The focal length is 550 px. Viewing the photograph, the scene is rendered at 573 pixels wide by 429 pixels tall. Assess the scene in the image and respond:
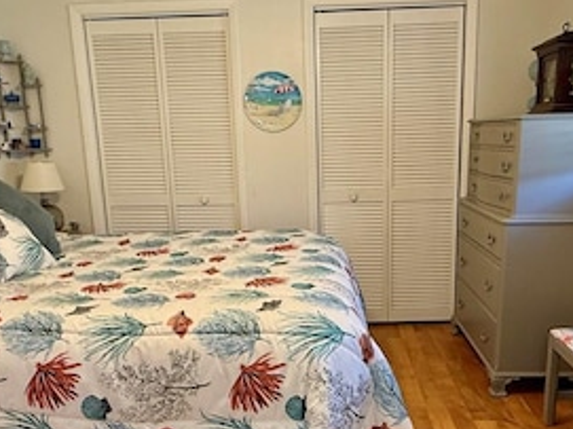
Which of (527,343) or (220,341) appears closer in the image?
(220,341)

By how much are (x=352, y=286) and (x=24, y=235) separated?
145 cm

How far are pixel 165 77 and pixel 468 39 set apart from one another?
6.18ft

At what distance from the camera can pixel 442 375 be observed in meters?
2.89

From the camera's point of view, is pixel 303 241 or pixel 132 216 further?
pixel 132 216

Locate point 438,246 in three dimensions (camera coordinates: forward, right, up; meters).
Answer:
(3.58, 1.01, -0.22)

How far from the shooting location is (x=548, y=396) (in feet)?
7.63

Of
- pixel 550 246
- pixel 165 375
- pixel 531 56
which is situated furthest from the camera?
pixel 531 56

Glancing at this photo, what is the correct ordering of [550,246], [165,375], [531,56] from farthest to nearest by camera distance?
1. [531,56]
2. [550,246]
3. [165,375]

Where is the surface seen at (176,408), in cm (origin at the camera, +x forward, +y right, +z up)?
(166, -33, -61)

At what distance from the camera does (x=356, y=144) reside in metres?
3.54

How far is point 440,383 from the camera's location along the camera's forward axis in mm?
2786

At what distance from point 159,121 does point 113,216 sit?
718 mm

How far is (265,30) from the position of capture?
137 inches

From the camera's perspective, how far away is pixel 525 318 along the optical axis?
8.55 ft

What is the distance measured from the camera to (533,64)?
3.17 metres

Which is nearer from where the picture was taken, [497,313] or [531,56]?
[497,313]

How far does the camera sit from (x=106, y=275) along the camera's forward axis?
2335 mm

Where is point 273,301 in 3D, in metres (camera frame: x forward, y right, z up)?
(1.89, -0.04, -0.31)

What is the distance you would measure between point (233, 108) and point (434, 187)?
138 centimetres

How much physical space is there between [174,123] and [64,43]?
2.73 ft

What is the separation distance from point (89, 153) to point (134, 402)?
7.77 ft

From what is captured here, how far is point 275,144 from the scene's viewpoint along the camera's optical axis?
11.7 feet
